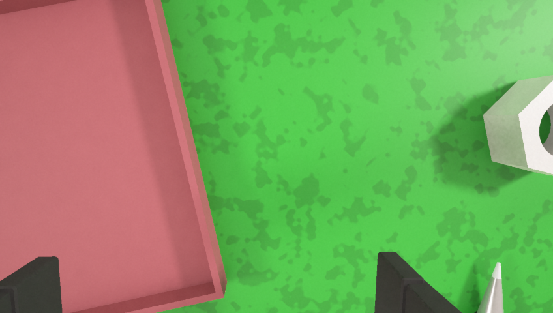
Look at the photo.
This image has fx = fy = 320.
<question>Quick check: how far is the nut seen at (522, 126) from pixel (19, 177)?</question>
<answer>0.209m</answer>
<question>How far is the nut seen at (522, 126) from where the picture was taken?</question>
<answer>0.127m</answer>
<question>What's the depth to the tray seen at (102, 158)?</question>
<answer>0.136m</answer>
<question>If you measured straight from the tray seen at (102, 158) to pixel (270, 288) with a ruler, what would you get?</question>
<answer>0.096m</answer>
